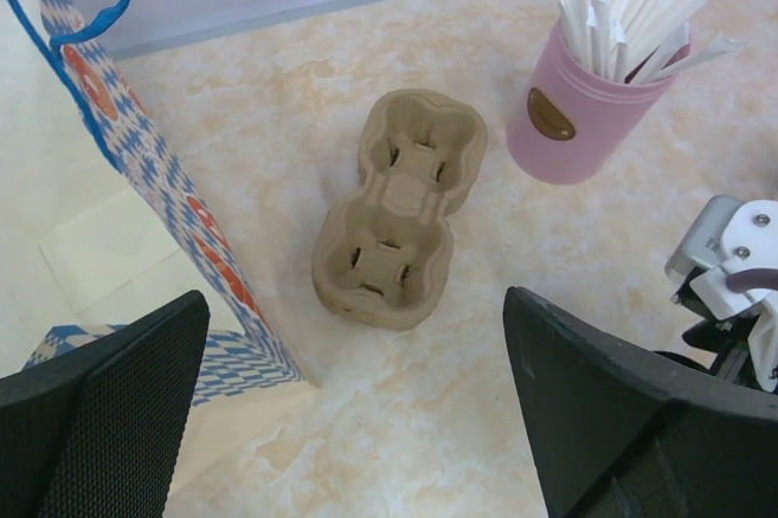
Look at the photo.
Q1. Left or right: where is the pink cup relative to the jaws?
A1. right

Q2. Distance the end effector must still advance to draw level with the pink cup? Use centimeters. Digits only.
A2. 26.7

